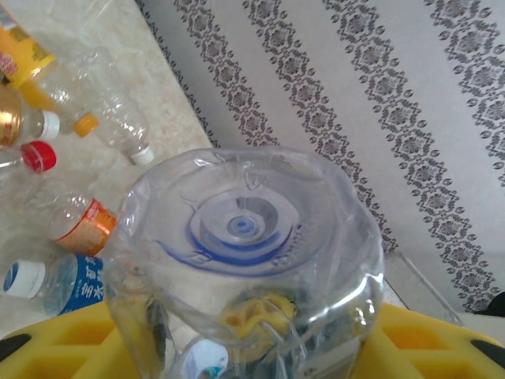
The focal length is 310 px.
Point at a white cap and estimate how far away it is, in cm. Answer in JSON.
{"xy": [24, 279], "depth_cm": 26.1}
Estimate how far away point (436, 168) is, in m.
0.565
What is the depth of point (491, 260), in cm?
57.9
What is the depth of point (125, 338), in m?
0.064
